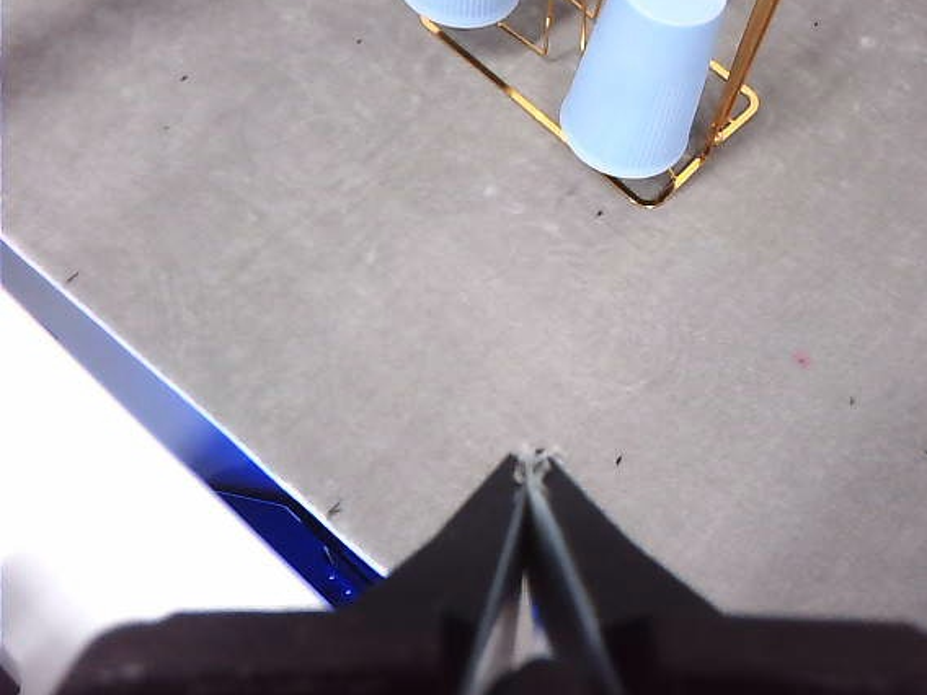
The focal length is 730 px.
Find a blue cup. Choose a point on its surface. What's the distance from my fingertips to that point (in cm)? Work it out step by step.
Where the fingertips would meet: at (534, 470), depth ≈ 13.4 cm
Blue cup: at (629, 106), depth ≈ 40.1 cm
Ahead = object depth - fingertip depth = 40.1 - 13.4 = 26.7 cm
Right of the fingertips ≈ 5.1 cm
Down from the fingertips ≈ -14.7 cm
Distance = sqrt(ahead^2 + right^2 + down^2) = sqrt(26.7^2 + 5.1^2 + (-14.7)^2) = 30.9 cm
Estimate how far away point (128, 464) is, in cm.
40.2
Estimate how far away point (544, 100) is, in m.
0.516
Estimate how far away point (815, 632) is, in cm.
5.8
